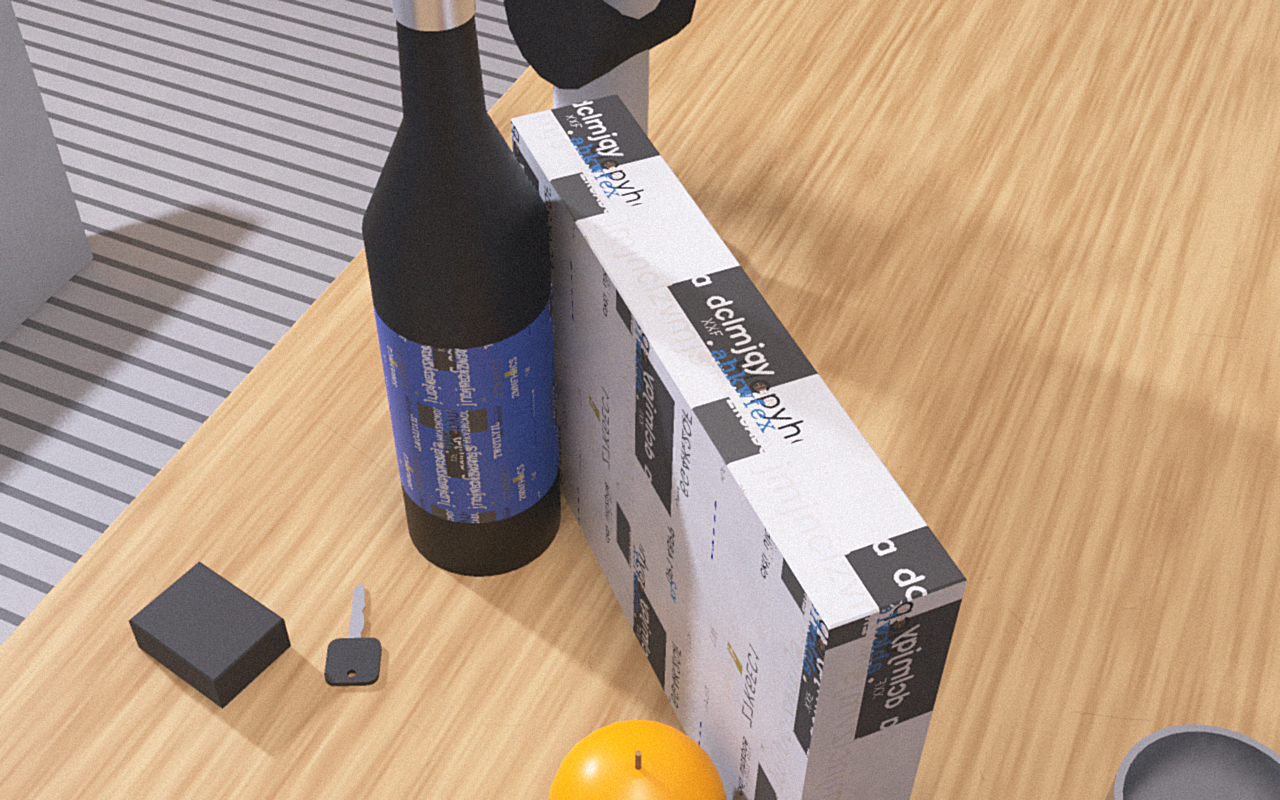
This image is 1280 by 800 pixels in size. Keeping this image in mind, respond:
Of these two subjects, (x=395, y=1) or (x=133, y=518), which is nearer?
(x=395, y=1)

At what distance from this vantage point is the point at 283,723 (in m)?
0.67

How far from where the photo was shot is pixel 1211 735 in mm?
558

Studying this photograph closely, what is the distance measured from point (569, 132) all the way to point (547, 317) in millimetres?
79

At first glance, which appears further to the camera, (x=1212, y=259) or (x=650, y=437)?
(x=1212, y=259)

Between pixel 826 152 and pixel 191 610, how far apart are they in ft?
1.63

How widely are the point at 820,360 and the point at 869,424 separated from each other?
0.174 ft

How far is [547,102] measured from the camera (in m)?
1.00

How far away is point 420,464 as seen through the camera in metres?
0.68

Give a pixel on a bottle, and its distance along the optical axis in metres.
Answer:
(463, 310), 0.606 metres

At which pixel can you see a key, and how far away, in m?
(354, 651), 0.693 m

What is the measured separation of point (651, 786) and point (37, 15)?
8.042 ft

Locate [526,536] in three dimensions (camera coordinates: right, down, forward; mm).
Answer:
(-54, 64, 718)

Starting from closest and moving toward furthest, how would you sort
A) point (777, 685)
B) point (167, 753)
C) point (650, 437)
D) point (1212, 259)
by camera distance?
point (777, 685) → point (650, 437) → point (167, 753) → point (1212, 259)

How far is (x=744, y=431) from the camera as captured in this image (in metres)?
0.53

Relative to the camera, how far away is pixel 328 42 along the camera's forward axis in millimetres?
2586

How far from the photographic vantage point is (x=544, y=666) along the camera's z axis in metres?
0.69

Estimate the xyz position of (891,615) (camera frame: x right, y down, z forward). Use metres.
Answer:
(0.079, 0.068, 0.478)

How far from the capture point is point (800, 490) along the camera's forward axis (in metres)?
0.51
